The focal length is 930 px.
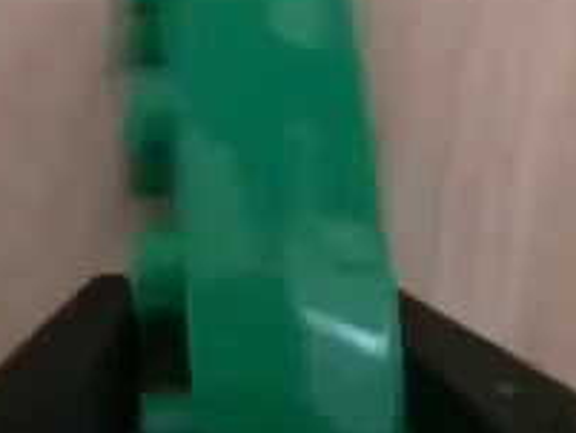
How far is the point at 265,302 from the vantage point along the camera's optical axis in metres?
0.08

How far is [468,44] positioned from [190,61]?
0.06 metres

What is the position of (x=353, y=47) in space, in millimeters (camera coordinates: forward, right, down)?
(87, 6, -16)

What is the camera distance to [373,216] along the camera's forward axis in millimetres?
83

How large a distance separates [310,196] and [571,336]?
2.23 inches

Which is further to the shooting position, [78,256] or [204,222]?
[78,256]

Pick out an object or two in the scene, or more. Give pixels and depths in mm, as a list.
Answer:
- green brick (267, 182): 83 mm

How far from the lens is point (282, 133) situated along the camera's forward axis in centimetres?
8.4

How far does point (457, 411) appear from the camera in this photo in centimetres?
7.8

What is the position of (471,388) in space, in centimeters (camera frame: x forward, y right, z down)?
(8.0, 1.5, 1.4)

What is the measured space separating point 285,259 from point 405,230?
4.4cm

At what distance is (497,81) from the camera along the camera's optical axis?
13.1 cm

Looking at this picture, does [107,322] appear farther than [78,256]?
No

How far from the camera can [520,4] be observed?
0.14 meters

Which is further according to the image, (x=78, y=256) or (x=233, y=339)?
(x=78, y=256)

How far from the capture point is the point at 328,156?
0.08 m

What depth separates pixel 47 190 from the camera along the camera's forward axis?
0.11 metres

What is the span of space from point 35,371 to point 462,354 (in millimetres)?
38
